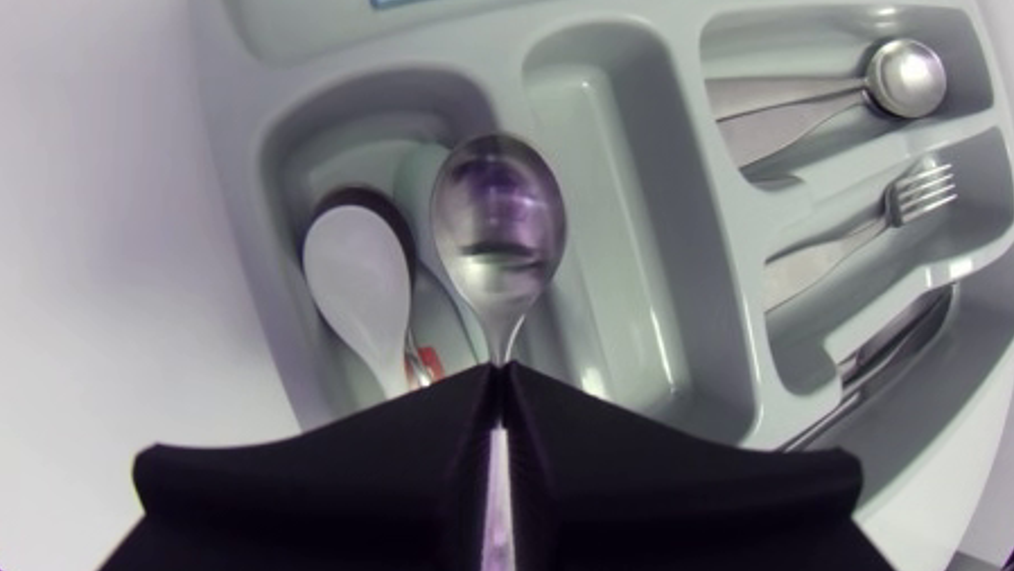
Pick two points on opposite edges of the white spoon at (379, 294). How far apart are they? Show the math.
Physical size ~ 2.5 cm
Edge pixels: (323, 316), (412, 283)
Apparent size = sqrt((412 - 323)**2 + (316 - 283)**2) = 95 px
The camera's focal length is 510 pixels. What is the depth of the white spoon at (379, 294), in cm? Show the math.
Depth = focal length * physical size / apparent size = 510 * 2.5 / 95 = 13.4 cm
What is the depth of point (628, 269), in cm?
15.7
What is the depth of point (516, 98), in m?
0.117
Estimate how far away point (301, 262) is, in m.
0.124
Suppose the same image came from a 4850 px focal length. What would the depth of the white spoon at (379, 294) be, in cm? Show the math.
Depth = focal length * physical size / apparent size = 4850 * 2.5 / 95 = 127.6 cm
